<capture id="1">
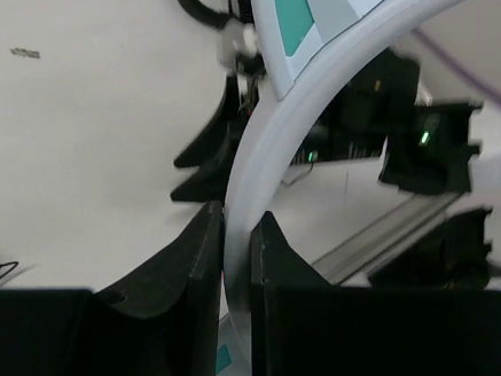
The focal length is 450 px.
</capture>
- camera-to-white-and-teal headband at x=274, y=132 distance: 116 millimetres
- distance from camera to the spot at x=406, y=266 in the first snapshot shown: 622 millimetres
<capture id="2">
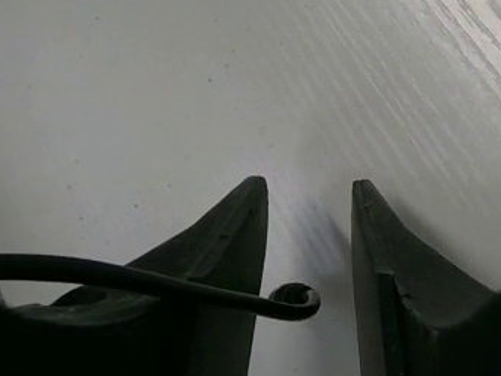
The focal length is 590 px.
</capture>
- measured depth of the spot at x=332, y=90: 164 millimetres
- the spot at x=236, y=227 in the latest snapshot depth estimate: 110 millimetres
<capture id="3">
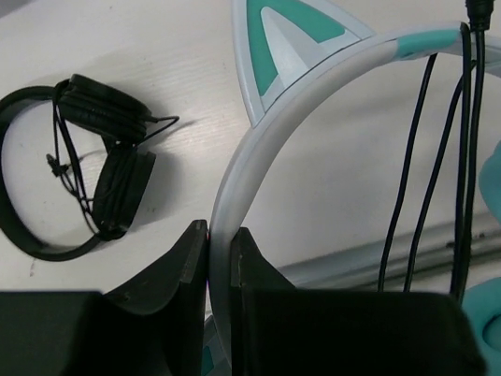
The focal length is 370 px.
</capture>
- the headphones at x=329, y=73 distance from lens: 126 millimetres
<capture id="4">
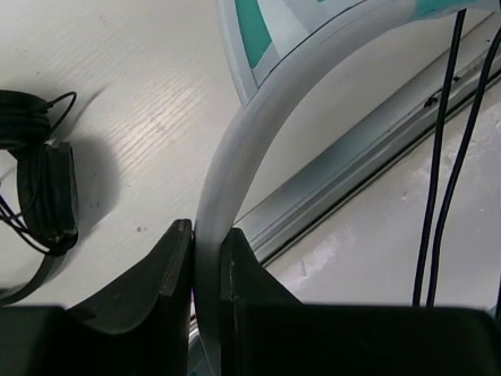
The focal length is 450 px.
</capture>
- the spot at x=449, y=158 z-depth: 349 millimetres
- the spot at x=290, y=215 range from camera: 359 millimetres
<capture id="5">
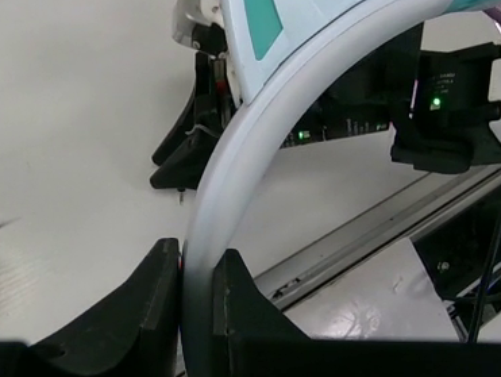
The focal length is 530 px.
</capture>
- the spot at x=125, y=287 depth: 107 millimetres
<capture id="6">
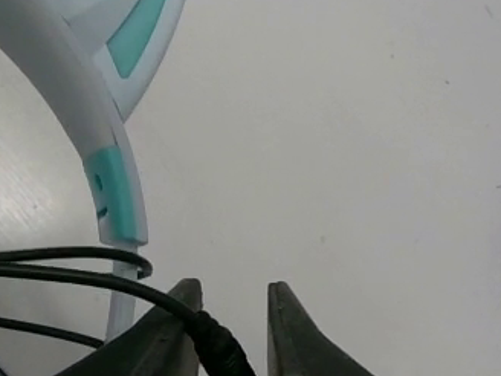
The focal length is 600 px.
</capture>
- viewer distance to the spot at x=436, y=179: 442 millimetres
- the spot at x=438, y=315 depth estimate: 415 millimetres
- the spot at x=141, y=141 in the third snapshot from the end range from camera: 343 millimetres
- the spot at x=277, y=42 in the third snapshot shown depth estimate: 126 millimetres
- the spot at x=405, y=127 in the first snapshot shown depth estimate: 378 millimetres
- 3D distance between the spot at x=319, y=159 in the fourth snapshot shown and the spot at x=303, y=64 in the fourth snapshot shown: 232 millimetres
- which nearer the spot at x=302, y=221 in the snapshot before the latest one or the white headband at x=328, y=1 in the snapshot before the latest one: The white headband at x=328, y=1 in the snapshot before the latest one
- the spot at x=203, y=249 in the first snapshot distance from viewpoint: 106 millimetres
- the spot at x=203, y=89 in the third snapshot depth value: 320 millimetres
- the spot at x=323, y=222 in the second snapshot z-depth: 165 millimetres
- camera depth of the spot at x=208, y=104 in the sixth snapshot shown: 393 millimetres
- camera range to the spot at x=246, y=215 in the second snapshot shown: 117 millimetres
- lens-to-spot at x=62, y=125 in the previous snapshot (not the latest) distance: 476 millimetres
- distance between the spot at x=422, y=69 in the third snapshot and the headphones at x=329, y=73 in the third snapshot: 233 millimetres
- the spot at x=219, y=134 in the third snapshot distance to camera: 324 millimetres
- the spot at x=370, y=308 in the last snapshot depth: 398 millimetres
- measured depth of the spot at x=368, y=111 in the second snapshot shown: 158 millimetres
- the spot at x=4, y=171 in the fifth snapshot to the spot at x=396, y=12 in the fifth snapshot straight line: 407 millimetres
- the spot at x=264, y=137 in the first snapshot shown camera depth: 118 millimetres
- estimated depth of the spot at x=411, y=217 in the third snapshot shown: 328 millimetres
